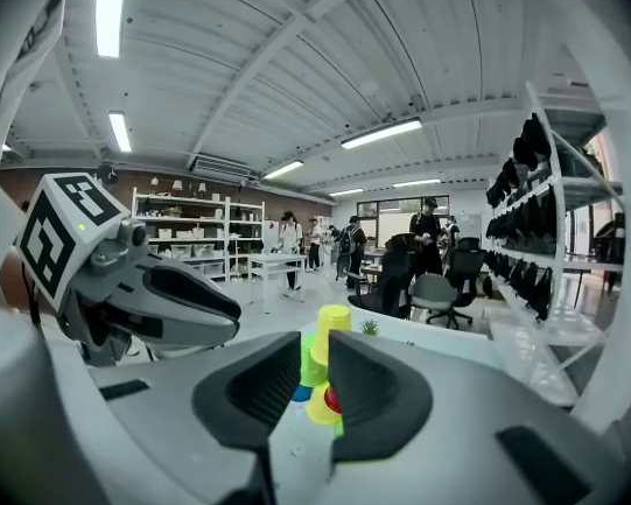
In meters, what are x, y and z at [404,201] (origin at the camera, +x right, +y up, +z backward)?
(2.523, 1.442, -4.567)

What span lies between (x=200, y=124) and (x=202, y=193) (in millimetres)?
1654

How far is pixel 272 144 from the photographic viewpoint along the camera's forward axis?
2.962 metres

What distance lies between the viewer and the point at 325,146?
9.586ft

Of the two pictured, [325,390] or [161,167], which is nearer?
[325,390]

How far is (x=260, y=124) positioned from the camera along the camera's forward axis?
2.323 m

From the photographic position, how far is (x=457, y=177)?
3.738 meters

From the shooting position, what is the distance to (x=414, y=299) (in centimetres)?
165.8

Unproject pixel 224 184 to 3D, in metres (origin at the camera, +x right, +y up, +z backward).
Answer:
(-2.394, 1.765, -4.124)

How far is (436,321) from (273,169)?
14.554 ft

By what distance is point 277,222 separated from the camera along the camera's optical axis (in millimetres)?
4973

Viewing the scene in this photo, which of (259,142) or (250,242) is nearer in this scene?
(259,142)

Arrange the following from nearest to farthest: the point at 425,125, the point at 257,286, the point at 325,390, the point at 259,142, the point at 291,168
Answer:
the point at 325,390 → the point at 425,125 → the point at 259,142 → the point at 291,168 → the point at 257,286

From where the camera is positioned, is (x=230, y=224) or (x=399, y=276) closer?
(x=399, y=276)

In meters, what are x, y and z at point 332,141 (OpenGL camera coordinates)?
(0.318, 1.985, -2.813)

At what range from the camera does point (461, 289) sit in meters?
1.719

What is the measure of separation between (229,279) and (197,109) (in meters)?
3.469

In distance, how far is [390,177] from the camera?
4.114 m

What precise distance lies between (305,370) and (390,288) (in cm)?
136.7

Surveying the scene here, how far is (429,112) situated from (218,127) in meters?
3.195

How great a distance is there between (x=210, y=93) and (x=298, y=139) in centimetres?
164.8

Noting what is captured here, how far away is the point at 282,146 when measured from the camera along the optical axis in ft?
10.067

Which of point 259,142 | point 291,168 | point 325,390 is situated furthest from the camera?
point 291,168
